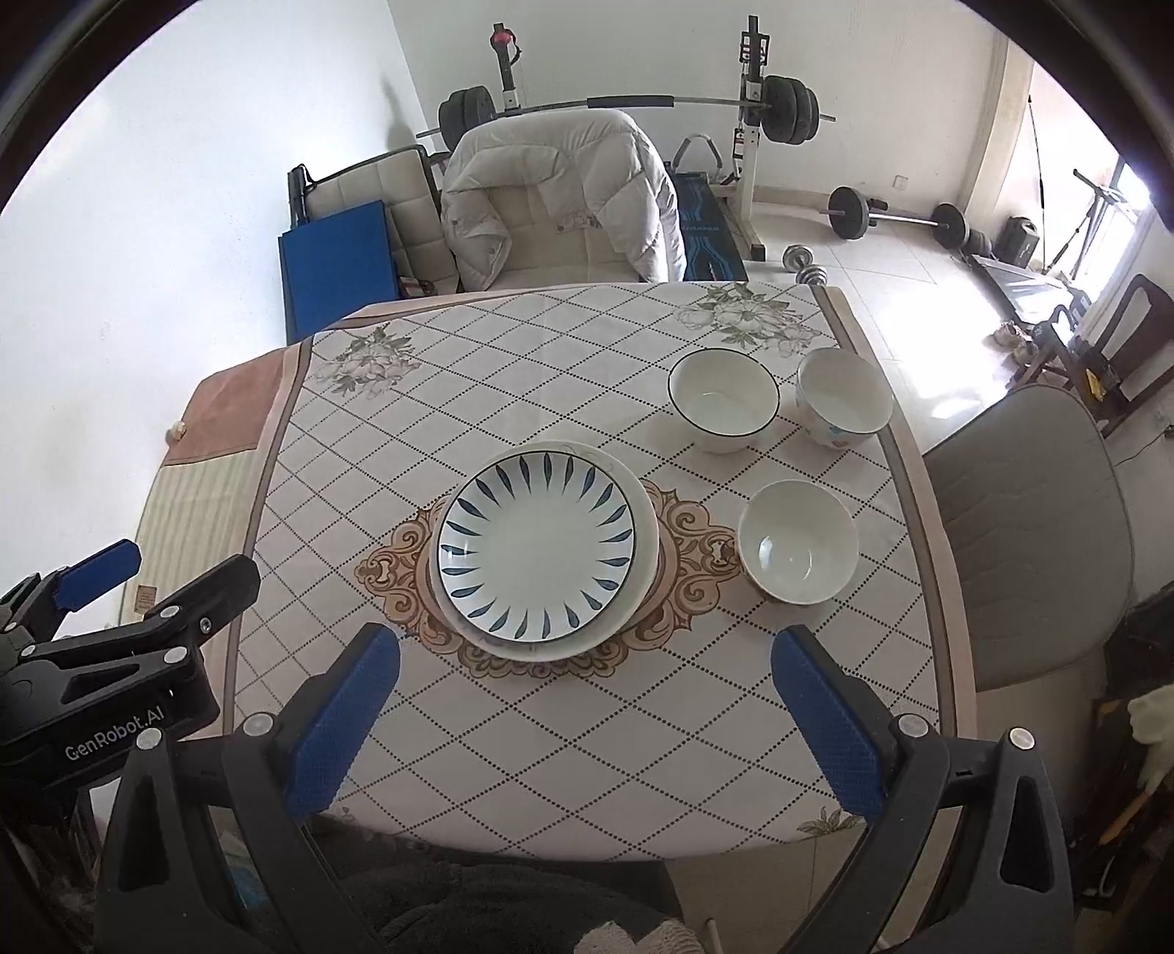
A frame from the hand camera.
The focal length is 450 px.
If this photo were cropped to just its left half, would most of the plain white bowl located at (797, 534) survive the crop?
no
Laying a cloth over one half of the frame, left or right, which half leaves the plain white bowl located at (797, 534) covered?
right
